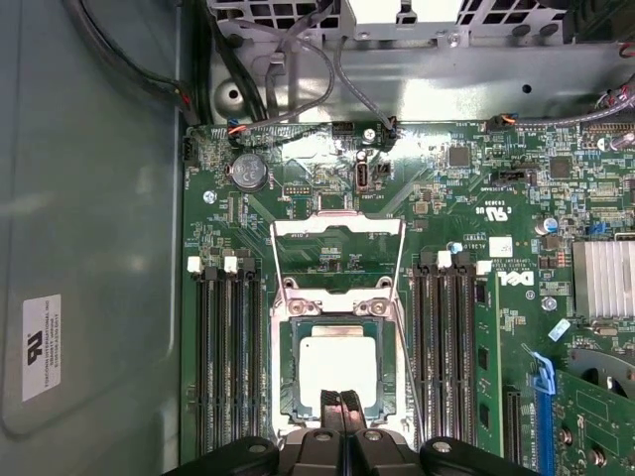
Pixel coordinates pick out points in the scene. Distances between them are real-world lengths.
Query: The spot at pixel 376,73 and the spot at pixel 488,263: distance?
Result: 13.6 centimetres
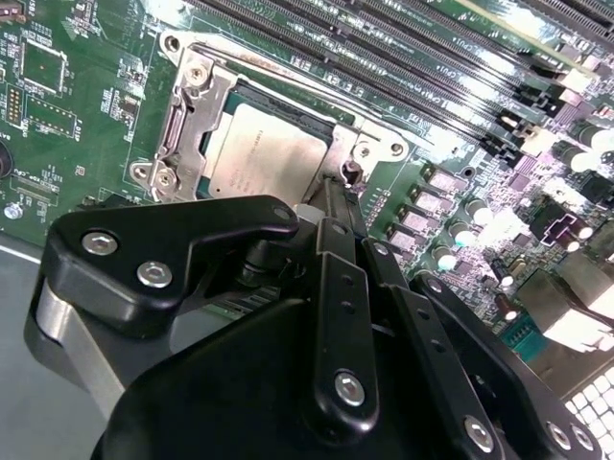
Query: The spot at pixel 27,171 and the spot at pixel 132,210: distance?
Result: 12.3 centimetres
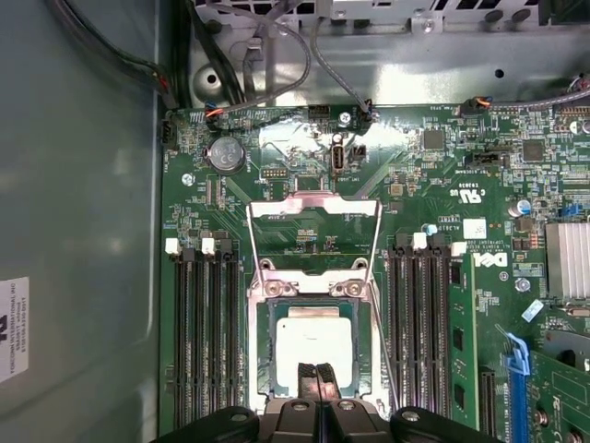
Query: The spot at pixel 60,89 and the spot at pixel 45,125: distance?
Result: 1.7 centimetres
